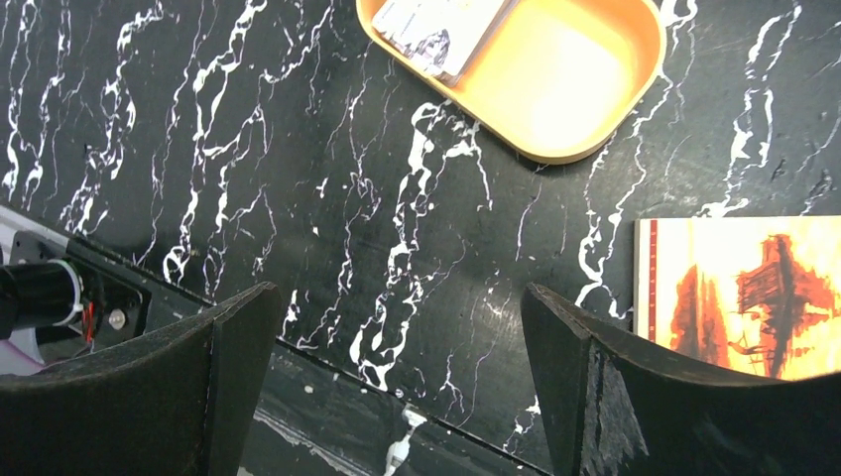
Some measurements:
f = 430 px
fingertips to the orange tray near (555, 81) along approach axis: 17.5cm
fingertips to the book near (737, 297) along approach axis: 4.2cm
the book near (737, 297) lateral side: right
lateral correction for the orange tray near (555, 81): right
